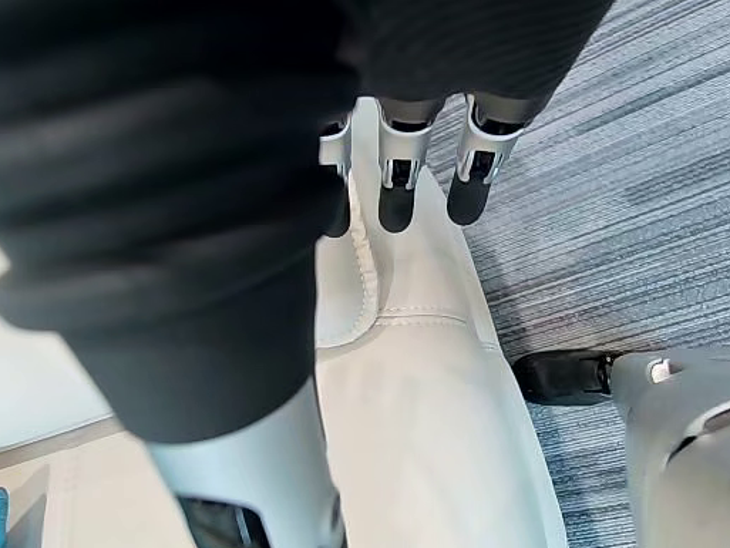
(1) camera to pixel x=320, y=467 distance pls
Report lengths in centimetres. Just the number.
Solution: 7.4
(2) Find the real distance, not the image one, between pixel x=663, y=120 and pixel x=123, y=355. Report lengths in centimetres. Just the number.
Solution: 69.0
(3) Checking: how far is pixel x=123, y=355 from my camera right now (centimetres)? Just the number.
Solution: 5.4
